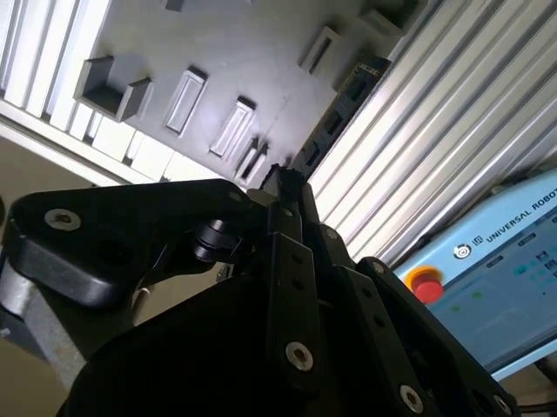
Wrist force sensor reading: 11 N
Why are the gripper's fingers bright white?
The gripper's fingers are black rather than white.
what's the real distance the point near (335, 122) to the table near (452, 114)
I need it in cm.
21.7
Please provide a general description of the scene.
A dark gripper extends over a ridged metallic work surface on which a grey panel with raised rectangular features rests. A narrow black strip lies along the edge of the panel near the fingertips. A light blue control device with a red button is visible at the right.
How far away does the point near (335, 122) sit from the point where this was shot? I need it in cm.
14.4
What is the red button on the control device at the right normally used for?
It is normally used to stop the robot immediately in an emergency.
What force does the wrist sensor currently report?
11 N
